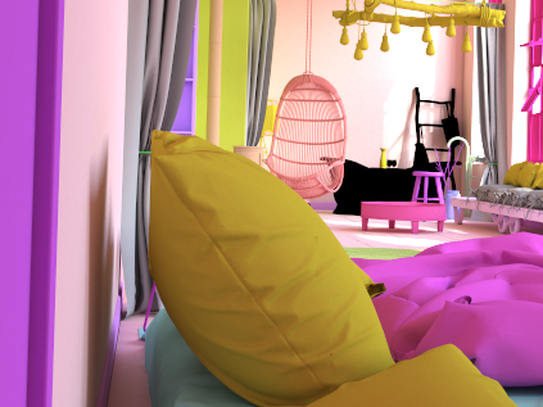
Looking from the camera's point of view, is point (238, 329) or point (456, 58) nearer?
point (238, 329)

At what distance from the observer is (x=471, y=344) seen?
8.49 ft

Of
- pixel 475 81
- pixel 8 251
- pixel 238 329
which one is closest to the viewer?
pixel 8 251

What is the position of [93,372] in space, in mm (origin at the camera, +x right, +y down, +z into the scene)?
(-416, 395, 2723)

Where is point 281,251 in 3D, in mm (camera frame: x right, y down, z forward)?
(22, 99, 2394)

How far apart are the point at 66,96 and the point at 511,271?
7.02 ft

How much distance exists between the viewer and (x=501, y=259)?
376cm

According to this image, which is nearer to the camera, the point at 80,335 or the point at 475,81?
the point at 80,335

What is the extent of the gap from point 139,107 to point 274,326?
3.18 meters

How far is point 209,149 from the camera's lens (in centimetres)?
280

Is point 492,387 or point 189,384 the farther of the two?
point 189,384

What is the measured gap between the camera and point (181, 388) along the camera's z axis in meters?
2.70

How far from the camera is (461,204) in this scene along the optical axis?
42.4ft

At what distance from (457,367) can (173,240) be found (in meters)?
0.63

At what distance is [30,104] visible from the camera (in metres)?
1.24

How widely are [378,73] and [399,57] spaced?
1.29 feet

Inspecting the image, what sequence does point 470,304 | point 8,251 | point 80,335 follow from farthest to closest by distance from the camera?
1. point 470,304
2. point 80,335
3. point 8,251

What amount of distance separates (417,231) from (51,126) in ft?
33.3

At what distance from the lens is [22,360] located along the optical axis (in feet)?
4.11

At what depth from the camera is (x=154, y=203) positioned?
232 centimetres

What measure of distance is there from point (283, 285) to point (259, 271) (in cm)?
6

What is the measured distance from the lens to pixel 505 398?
7.26ft

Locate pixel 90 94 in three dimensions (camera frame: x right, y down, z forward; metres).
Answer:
(-0.34, -0.21, 2.18)
